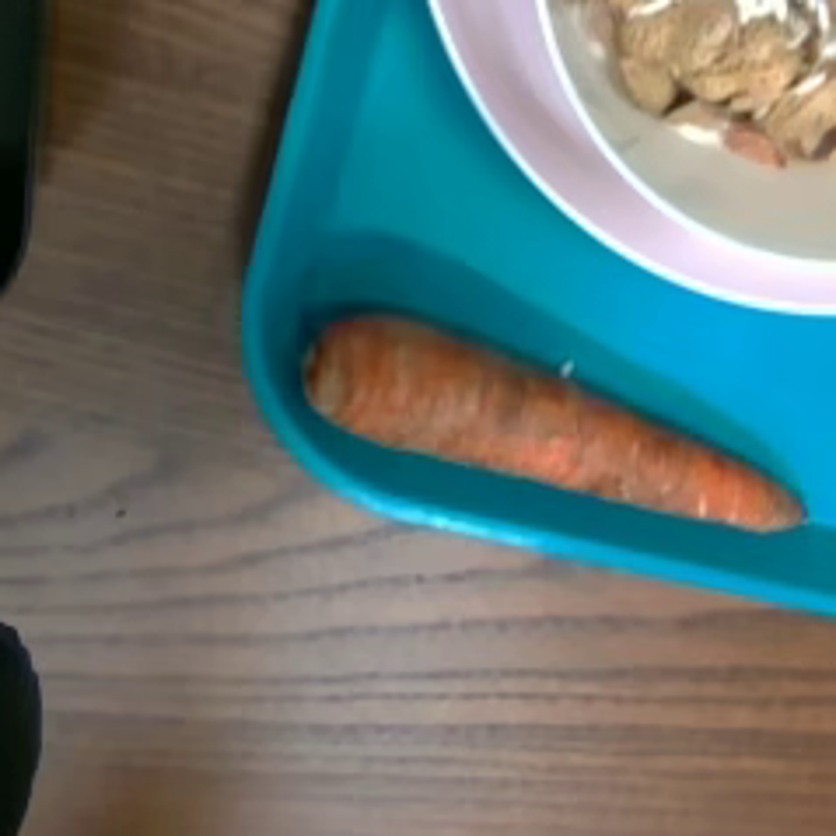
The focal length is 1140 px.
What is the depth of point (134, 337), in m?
0.250
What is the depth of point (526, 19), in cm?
21.2
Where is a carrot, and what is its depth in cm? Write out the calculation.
Position in the image: (414, 390)
Endpoints: (539, 482), (571, 385)
Span in pixels = √((571 − 539)² + (482 − 385)²) = 102 px
Actual span ≈ 2.2 cm
Depth = focal length × actual span / span in pixels = 1140 × 2.2 / 102 = 24.6 cm
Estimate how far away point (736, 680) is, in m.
0.299
